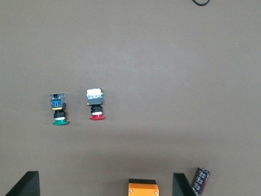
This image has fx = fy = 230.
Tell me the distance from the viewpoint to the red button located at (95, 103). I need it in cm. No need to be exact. 57
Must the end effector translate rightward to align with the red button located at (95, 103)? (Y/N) N.
